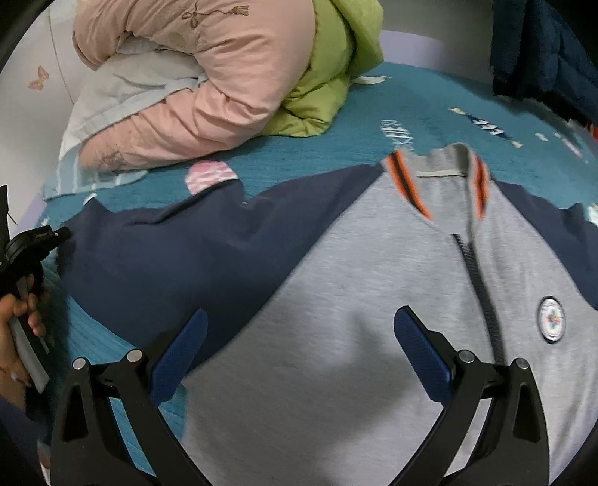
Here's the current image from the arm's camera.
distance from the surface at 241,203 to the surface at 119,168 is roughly 331 millimetres
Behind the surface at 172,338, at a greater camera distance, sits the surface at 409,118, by 258 millimetres.
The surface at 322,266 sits 187 millimetres from the camera.
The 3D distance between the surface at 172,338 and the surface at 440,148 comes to 353 millimetres.
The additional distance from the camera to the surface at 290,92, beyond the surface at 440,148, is 44 millimetres.
